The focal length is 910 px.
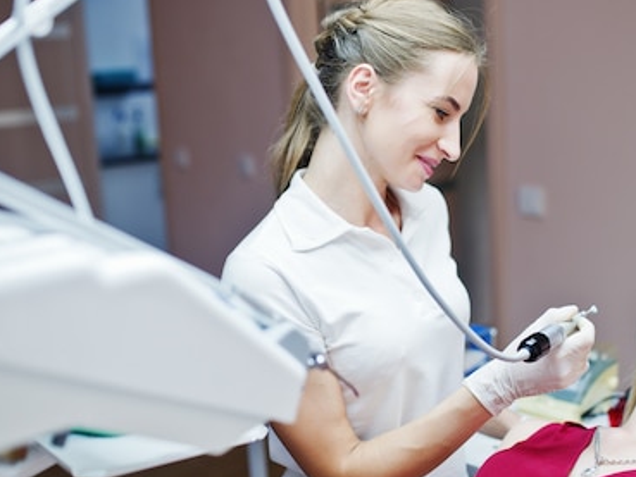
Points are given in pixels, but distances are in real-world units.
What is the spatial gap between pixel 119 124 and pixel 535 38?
3987mm

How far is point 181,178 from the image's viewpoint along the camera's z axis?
14.3 feet

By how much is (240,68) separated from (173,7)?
54cm

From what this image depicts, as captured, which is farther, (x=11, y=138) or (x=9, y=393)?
(x=11, y=138)

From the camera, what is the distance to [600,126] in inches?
105

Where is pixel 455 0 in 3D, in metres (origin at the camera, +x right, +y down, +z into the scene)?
(0.63, -1.08, 4.12)

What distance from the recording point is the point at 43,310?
421mm

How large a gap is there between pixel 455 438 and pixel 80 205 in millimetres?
633

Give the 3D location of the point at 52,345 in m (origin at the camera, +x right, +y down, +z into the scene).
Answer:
(-0.12, 0.05, 0.43)

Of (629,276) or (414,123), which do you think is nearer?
(414,123)

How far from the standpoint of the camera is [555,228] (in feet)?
9.34

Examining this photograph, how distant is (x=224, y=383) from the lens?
0.49 metres

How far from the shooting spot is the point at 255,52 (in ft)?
12.5

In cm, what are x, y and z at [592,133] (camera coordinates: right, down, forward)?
(82, -32, 270)

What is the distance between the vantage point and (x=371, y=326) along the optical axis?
1.19 metres

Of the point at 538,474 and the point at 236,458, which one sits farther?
the point at 236,458

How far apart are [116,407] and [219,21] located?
3643 mm

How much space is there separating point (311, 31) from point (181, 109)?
94 centimetres

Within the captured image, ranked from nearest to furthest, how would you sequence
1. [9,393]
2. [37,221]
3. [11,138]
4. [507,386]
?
[9,393]
[37,221]
[507,386]
[11,138]

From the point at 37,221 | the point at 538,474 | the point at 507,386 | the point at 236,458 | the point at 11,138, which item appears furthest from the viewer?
the point at 11,138

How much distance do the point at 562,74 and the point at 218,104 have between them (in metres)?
1.77

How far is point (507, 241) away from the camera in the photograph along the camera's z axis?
2.99 meters

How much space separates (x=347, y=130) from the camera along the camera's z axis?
49.4 inches
